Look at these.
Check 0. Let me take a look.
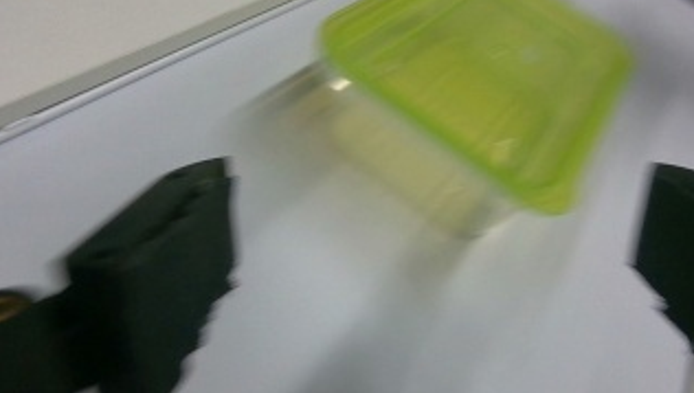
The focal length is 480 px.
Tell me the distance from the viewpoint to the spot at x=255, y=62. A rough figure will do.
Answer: approximately 23 cm
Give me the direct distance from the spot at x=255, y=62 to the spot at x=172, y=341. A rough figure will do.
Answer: approximately 18 cm
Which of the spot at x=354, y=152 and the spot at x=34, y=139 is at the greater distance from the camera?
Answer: the spot at x=354, y=152
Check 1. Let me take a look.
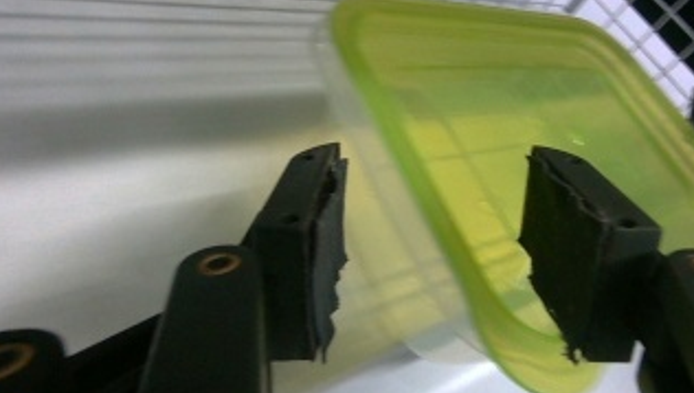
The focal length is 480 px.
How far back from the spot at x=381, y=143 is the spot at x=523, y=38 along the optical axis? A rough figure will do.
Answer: approximately 8 cm
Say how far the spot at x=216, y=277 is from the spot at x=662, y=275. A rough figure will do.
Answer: approximately 6 cm
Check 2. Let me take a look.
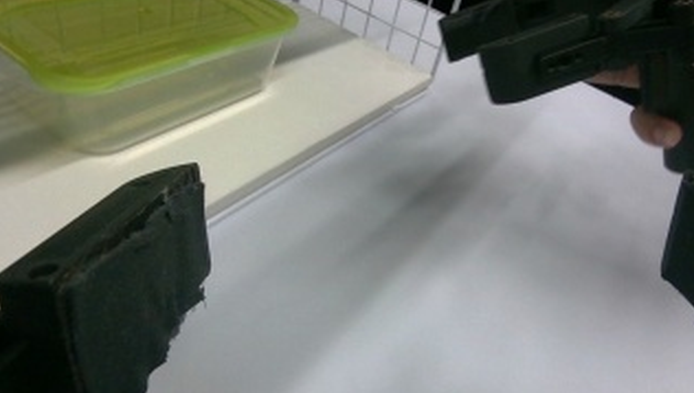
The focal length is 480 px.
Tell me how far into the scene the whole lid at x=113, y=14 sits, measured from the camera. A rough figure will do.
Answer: approximately 30 cm
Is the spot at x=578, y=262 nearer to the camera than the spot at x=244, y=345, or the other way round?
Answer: the spot at x=244, y=345
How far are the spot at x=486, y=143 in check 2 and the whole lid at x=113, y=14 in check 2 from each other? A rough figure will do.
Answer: approximately 26 cm
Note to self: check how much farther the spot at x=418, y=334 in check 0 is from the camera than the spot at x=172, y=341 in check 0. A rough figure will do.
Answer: approximately 10 cm
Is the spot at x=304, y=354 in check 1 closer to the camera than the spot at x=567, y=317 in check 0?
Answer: yes
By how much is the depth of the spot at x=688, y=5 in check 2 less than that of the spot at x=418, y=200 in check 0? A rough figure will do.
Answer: 5 cm
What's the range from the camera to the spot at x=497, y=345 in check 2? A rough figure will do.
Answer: approximately 22 cm
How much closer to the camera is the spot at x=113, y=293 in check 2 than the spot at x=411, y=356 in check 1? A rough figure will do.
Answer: 9 cm
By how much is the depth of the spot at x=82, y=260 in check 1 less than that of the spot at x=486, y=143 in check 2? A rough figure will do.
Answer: 23 cm
